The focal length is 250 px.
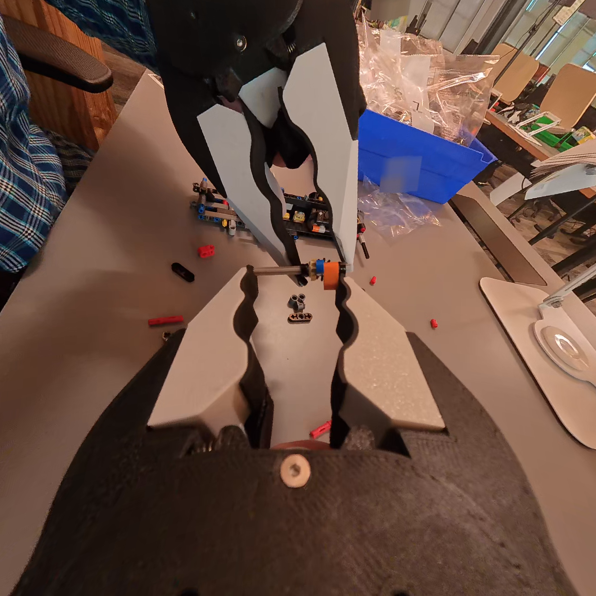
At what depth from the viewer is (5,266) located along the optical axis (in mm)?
169

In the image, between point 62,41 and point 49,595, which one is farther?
point 62,41

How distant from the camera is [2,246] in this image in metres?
0.164

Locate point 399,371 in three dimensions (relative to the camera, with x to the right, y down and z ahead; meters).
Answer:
(0.031, 0.022, 0.075)

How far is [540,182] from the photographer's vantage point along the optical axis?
1.193 ft

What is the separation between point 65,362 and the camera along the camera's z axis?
160mm

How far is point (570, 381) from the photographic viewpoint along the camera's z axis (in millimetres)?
303

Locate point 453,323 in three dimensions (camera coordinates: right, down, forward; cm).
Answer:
(18.9, 3.1, 30.3)

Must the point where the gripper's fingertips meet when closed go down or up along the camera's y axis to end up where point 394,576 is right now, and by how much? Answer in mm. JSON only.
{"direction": "down", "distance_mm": 57}

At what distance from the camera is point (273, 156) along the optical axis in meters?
0.161

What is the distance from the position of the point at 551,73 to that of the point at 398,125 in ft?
24.154

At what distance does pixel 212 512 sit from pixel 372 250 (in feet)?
1.096

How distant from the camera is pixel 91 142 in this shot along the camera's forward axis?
1.798ft

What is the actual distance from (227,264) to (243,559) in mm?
229

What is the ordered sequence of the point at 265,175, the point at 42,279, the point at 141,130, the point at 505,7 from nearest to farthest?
the point at 265,175 → the point at 42,279 → the point at 141,130 → the point at 505,7

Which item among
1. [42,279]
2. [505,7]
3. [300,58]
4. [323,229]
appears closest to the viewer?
[300,58]

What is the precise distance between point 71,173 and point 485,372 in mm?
514

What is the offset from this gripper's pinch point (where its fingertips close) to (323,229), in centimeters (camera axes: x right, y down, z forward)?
(3.1, -6.8, 14.9)

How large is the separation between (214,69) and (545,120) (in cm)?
237.5

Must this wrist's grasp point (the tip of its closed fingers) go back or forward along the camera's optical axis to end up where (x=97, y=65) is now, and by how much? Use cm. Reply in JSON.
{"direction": "forward", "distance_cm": 20.7}

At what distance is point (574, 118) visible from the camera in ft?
4.615

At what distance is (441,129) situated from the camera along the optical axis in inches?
15.91

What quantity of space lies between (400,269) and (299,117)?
0.848 feet

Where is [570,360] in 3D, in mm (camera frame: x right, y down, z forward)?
(346, 79, 317)

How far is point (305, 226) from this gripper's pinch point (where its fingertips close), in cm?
17.3

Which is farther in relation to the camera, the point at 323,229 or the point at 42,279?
the point at 323,229
